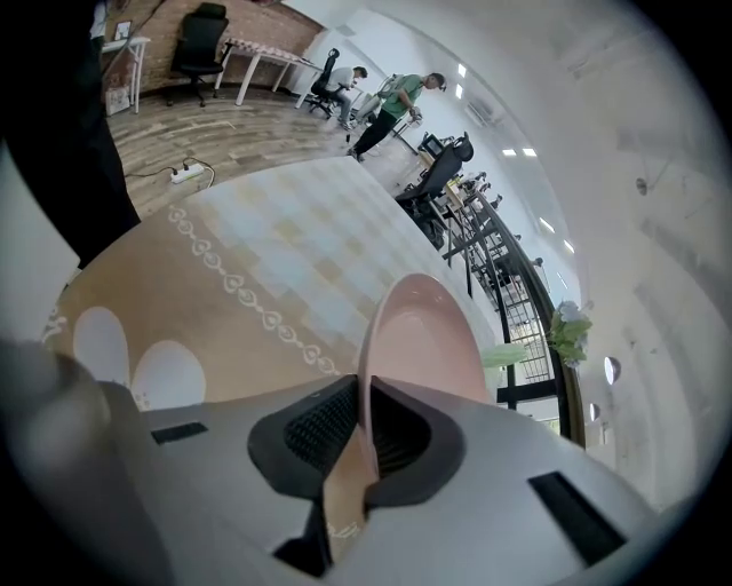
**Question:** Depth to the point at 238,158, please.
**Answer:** 101.0 cm

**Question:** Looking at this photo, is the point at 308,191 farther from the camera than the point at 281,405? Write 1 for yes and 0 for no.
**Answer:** 1

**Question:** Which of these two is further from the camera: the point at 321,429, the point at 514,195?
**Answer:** The point at 514,195

